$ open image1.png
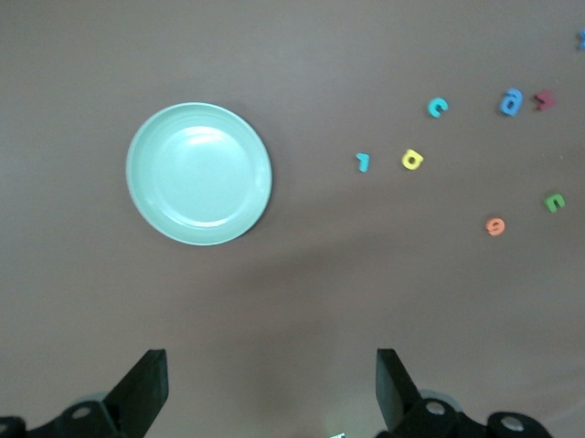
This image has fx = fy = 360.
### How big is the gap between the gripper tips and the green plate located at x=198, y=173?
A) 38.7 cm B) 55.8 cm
A) 38.7 cm

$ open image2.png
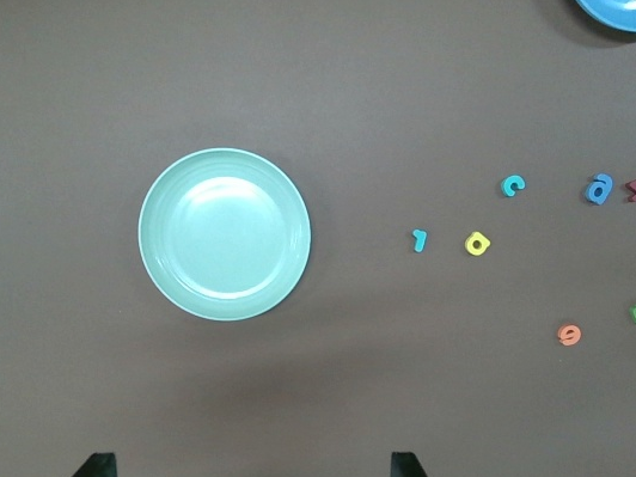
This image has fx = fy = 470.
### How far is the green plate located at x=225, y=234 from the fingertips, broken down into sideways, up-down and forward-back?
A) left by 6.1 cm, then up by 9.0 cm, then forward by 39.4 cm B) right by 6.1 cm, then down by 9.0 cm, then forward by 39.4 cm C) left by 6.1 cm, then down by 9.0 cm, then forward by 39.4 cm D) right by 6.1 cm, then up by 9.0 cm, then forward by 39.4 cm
A) left by 6.1 cm, then up by 9.0 cm, then forward by 39.4 cm

